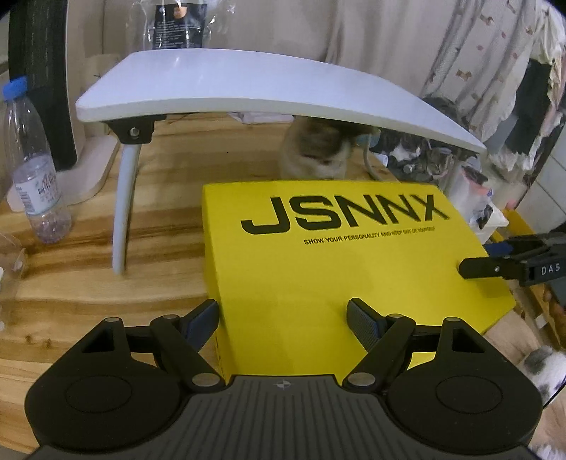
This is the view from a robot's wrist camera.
camera range to the yellow box marked JSNNX at pixel 336,262 (centimeters) ... 17.4
depth of the small white table at pixel 247,84 (centimeters) ... 17.2
Euclidean the small white table at pixel 247,84–the yellow box marked JSNNX at pixel 336,262 (centimeters) ... 14.5
depth to pixel 184,46 (centimeters) ... 49.6
pixel 142,225 vs pixel 224,248 farther ... pixel 142,225
estimated depth of pixel 220,102 (centimeters) ... 14.4
pixel 393,95 camera distance (centimeters) ... 29.7
